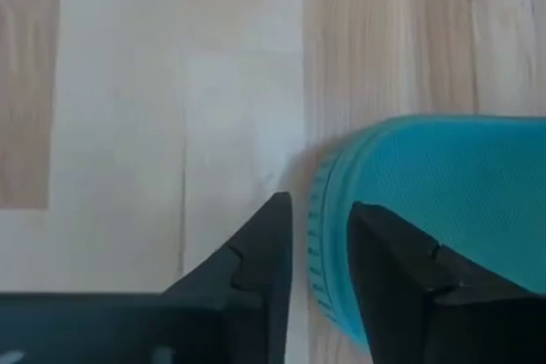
[request] Which direction along each gripper axis, and how far, to get the fingertips on the teal slide at (482,211)? [metres] Digits only. Positive means right and up and forward.
[reply] (0.062, -0.021, 0.031)
